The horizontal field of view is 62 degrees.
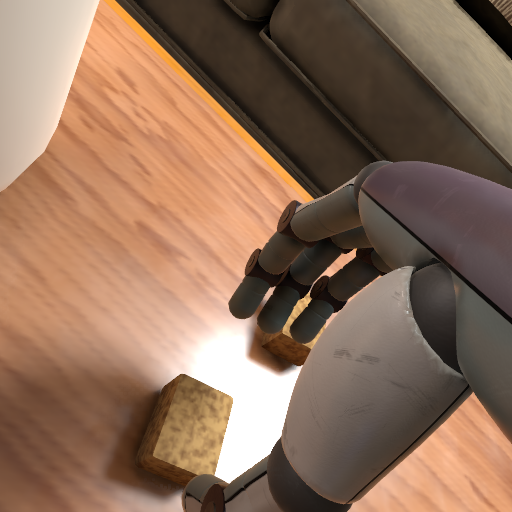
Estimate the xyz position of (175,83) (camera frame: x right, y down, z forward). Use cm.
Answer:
(-7.5, -16.0, 39.7)

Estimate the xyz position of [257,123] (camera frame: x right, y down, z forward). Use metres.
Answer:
(0.003, -0.237, 0.765)

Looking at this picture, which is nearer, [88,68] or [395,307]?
[395,307]

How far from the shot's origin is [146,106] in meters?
0.36

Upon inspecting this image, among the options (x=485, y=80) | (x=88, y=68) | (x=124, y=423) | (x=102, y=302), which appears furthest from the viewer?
(x=485, y=80)

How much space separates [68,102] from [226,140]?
137 mm

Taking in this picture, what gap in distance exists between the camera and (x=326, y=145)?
0.72m

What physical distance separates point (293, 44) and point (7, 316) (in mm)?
572

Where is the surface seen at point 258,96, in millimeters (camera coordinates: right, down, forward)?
(4, -275, 738)

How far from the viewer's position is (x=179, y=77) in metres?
0.41

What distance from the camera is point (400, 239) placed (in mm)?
96

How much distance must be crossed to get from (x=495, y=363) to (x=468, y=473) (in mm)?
350

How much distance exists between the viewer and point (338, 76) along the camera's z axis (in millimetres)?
625

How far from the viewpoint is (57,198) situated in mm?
271

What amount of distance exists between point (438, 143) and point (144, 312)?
0.51 m

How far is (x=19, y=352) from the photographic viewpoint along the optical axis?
8.49 inches

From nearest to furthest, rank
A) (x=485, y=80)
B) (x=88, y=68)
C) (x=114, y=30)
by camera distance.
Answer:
(x=88, y=68) < (x=114, y=30) < (x=485, y=80)

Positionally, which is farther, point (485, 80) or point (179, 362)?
point (485, 80)

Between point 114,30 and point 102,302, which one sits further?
point 114,30

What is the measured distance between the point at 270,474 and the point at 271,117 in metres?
0.71

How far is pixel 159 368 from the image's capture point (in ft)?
0.82

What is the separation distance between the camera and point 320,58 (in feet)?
2.05

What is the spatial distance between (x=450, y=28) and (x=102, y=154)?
25.71 inches
